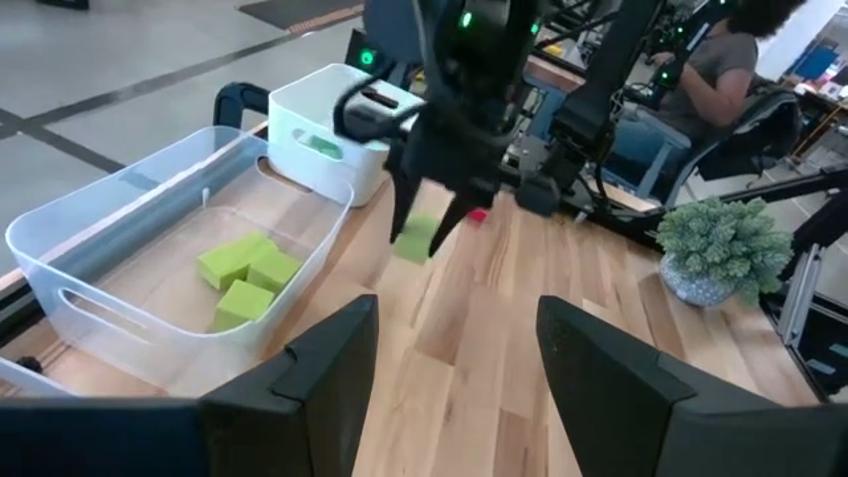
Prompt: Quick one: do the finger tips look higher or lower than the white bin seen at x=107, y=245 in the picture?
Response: In the picture, the finger tips appear lower than the white bin seen at x=107, y=245.

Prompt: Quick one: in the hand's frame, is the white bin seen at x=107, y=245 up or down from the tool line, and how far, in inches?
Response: For the arm to point straight at the white bin seen at x=107, y=245, its up/down shift in the gripper's frame is 2.0 inches down.

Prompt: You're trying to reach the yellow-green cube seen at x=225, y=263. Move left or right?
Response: Easy: left.

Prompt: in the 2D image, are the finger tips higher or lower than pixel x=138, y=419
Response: In the 2D image, the finger tips appear higher than pixel x=138, y=419.

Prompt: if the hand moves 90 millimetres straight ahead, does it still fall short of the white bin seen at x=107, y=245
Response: yep

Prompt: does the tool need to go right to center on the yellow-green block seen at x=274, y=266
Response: nope

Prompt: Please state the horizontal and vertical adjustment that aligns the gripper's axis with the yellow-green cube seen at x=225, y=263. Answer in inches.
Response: The gripper should go 6.6 inches left and 2.9 inches down.

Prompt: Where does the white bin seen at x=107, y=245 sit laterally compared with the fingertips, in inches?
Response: Should be 9.5 inches left.

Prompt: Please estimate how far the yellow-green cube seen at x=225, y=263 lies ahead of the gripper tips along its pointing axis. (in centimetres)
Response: The yellow-green cube seen at x=225, y=263 is 21.2 centimetres ahead.

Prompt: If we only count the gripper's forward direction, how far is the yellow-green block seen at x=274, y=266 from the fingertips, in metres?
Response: Something like 0.207 metres.

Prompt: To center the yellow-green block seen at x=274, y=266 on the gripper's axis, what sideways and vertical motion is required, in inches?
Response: Shift 5.0 inches left and 3.0 inches down.

